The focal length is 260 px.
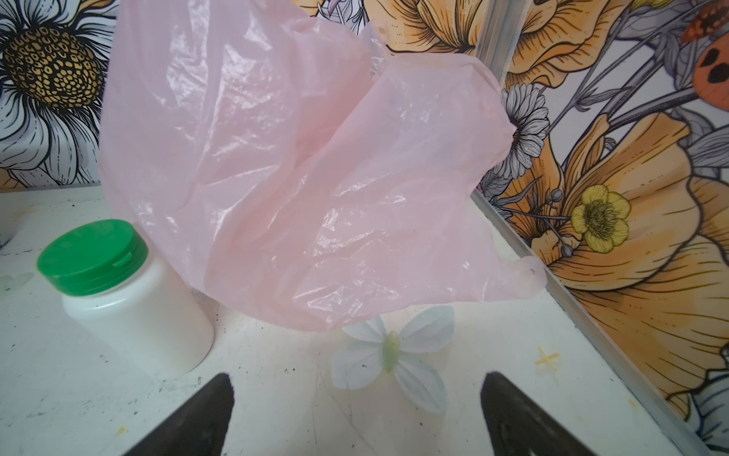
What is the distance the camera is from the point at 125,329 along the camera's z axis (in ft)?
0.459

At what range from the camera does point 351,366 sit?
0.192 metres

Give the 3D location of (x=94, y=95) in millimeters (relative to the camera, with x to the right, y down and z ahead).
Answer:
(-347, -175, 335)

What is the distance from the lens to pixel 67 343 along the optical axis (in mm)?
199

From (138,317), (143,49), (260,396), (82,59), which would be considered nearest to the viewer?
(143,49)

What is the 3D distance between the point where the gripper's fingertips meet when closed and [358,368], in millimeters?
104

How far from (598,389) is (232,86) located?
0.298 meters

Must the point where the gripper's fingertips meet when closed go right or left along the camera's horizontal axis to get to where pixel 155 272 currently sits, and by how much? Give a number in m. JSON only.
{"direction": "left", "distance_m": 0.113}

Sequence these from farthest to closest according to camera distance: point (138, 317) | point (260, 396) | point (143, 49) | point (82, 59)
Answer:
point (82, 59), point (260, 396), point (138, 317), point (143, 49)

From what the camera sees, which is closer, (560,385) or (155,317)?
(155,317)

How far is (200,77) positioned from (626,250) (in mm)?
371

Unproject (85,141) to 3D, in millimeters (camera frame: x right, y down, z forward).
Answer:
(-388, -128, 363)

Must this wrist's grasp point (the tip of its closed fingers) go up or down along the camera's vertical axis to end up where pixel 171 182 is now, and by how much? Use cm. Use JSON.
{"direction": "up", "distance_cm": 7.7}

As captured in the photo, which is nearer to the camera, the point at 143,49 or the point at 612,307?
the point at 143,49

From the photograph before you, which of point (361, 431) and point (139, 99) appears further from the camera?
point (361, 431)

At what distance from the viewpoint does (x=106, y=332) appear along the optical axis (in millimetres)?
136

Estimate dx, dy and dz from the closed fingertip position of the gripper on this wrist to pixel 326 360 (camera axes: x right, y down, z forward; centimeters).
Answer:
(-2.4, 3.7, 9.9)

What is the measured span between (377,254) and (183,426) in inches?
5.20

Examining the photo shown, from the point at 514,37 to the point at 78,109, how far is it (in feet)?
1.952

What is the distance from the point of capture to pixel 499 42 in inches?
14.23

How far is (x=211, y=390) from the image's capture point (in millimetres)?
79

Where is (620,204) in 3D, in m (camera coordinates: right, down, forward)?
(0.259, -0.031, 0.252)

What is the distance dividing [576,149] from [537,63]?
122 millimetres

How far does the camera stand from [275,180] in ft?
0.424

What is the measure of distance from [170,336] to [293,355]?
82 mm

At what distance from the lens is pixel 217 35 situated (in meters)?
0.109

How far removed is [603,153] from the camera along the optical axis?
262mm
